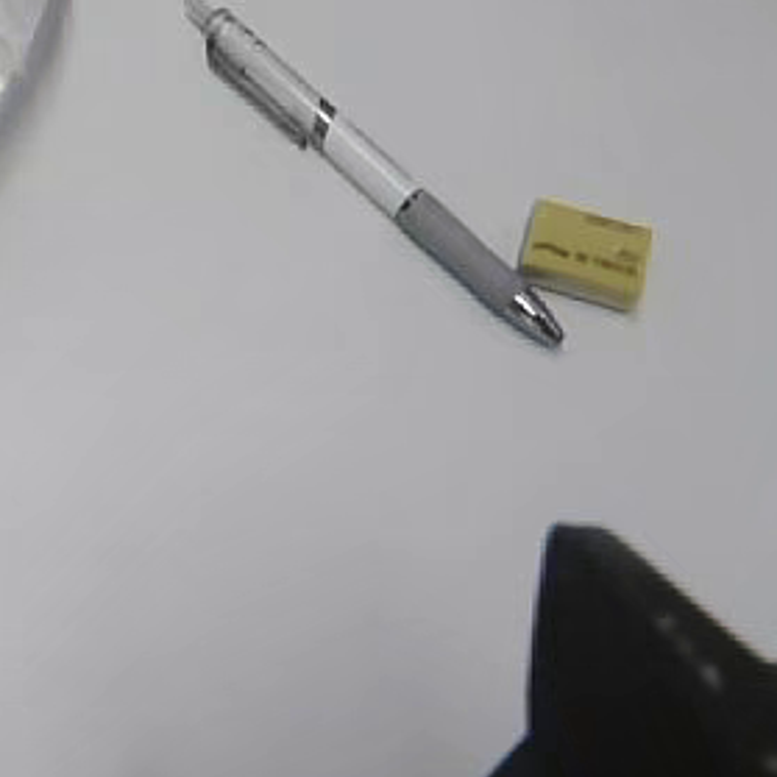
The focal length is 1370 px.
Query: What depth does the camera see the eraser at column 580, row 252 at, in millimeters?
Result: In camera coordinates, the eraser at column 580, row 252 has a depth of 368 millimeters.
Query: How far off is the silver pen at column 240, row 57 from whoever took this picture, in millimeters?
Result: Relative to the camera, the silver pen at column 240, row 57 sits at a depth of 398 millimeters.
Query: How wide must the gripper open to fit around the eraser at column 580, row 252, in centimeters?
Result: The eraser at column 580, row 252 is approximately 3.2 centimeters in width.
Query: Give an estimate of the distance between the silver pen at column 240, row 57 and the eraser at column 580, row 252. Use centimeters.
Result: In the real scene, the silver pen at column 240, row 57 and the eraser at column 580, row 252 are separated by 11.1 centimeters, point to point.
